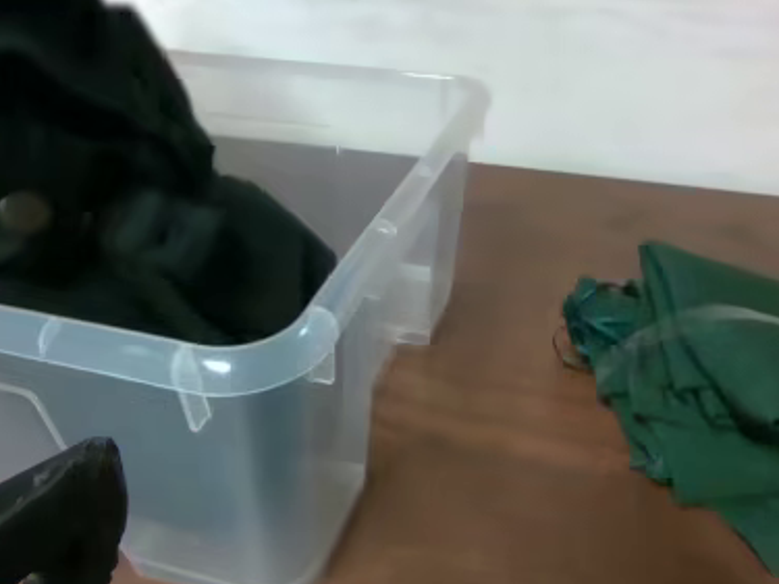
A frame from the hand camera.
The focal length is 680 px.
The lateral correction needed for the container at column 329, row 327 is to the left.
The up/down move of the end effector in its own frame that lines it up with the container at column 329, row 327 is 1.1 inches down.
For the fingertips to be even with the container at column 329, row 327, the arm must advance 3.6 inches.
